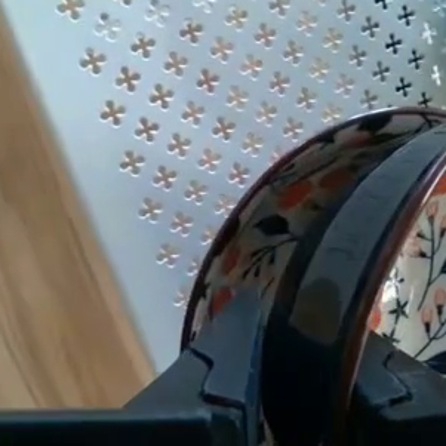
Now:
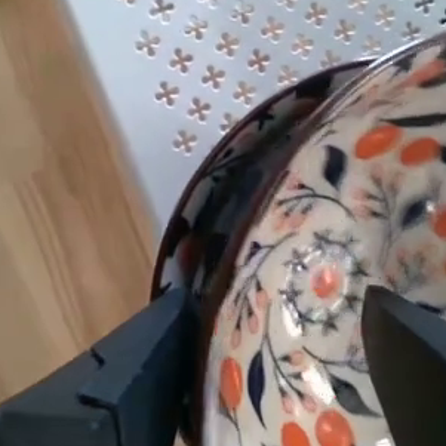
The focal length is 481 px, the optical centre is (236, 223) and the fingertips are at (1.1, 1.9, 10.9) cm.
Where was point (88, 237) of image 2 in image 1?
[25, 245]
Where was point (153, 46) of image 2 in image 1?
[98, 64]
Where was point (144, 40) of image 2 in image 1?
[89, 58]
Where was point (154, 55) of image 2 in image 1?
[100, 75]
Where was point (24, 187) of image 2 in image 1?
out of view
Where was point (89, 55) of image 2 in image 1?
[26, 71]
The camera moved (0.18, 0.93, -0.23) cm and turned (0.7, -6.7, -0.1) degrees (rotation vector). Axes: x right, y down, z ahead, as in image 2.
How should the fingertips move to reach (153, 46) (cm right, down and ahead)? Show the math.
Same point in image 1: (98, 64)
Lens distortion: small
Corrected for the turn = (98, 64) rotated by (-0.7, 6.7, 0.1) degrees = (158, 74)
Parallax in y = 74 - 46 = 28 px
Pixels from centre = 74 - 223 = -149 px
Depth = (focal length · move down - pixels from centre · move ahead) / parallax = (481 · 0.93 - (-149) · (-0.23)) / 28 = (447.33 - 34.27) / 28 = 413.06 / 28 = 14.8 cm
Right of the camera = (x - centre x) · depth / focal length = (153 - 236) · 14.8 / 481 = -2.6 cm
Down from the camera = (y - centre y) · depth / focal length = (46 - 223) · 14.8 / 481 = -5.4 cm
From the fingertips = (right, down, depth) - fingertips = (-2.6, -5.4, 14.8) - (1.1, 1.9, 10.9) = (-3.7, -7.3, 3.9) cm
Between the fingers? no
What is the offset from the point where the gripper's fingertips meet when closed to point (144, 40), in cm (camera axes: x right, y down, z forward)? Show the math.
Same point in image 1: (89, 58)
Lens distortion: small
Corrected for the turn = (89, 58) rotated by (-0.7, 6.7, 0.1) degrees = (149, 69)
Parallax in y = 69 - 40 = 29 px
Pixels from centre = 69 - 223 = -154 px
Depth = (focal length · move down - pixels from centre · move ahead) / parallax = (481 · 0.93 - (-154) · (-0.23)) / 29 = (447.33 - 35.42) / 29 = 411.91 / 29 = 14.2 cm
Right of the camera = (x - centre x) · depth / focal length = (144 - 236) · 14.2 / 481 = -2.7 cm
Down from the camera = (y - centre y) · depth / focal length = (40 - 223) · 14.2 / 481 = -5.4 cm
From the fingertips = (right, down, depth) - fingertips = (-2.7, -5.4, 14.2) - (1.1, 1.9, 10.9) = (-3.8, -7.3, 3.3) cm
Between the fingers? no
